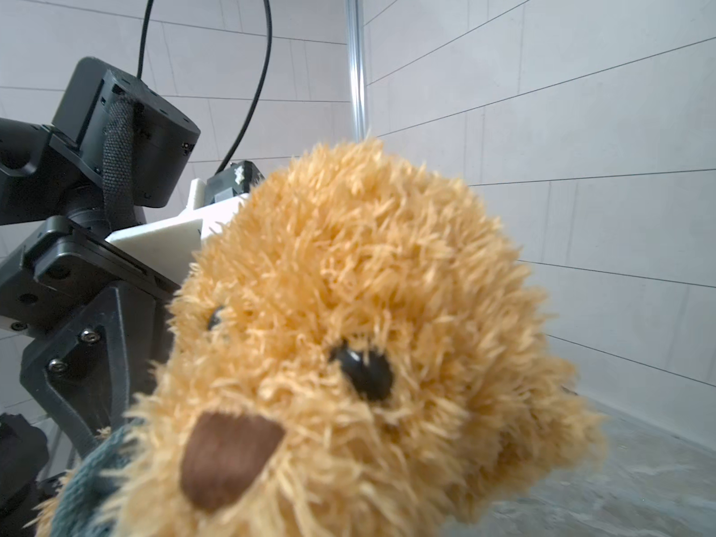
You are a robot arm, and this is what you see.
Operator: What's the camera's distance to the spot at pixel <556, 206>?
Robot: 0.542 m
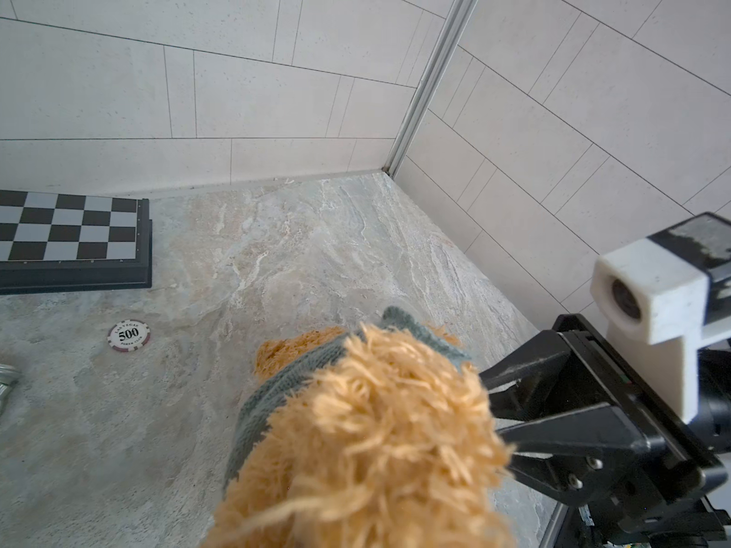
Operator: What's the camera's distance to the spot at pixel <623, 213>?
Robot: 0.583 m
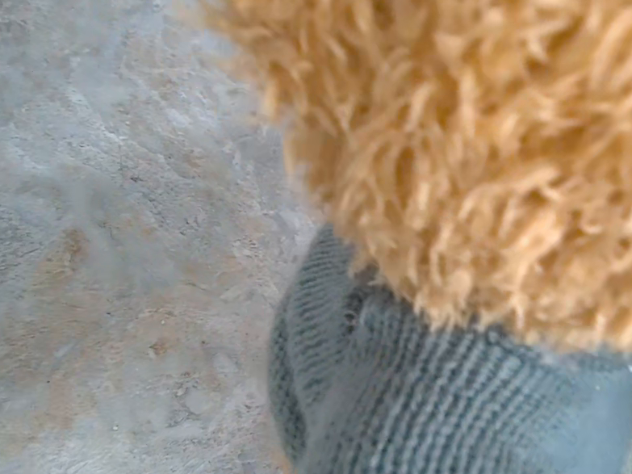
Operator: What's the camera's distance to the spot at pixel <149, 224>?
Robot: 0.308 m
